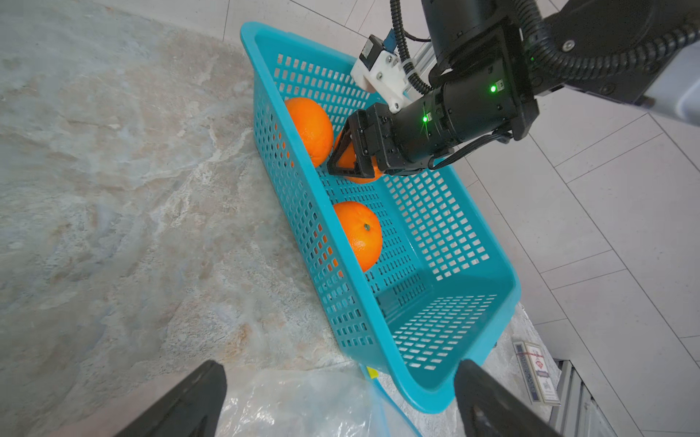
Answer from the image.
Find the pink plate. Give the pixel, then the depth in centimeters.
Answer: There isn't a pink plate in this view.
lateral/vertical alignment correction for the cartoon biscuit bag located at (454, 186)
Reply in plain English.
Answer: The camera can't see the cartoon biscuit bag from here.
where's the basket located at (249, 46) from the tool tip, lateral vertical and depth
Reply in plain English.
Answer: The arm brings its fingertips to the basket located at (249, 46) by translating the gripper 8.0 cm to the left, 12.7 cm up and 20.2 cm forward.
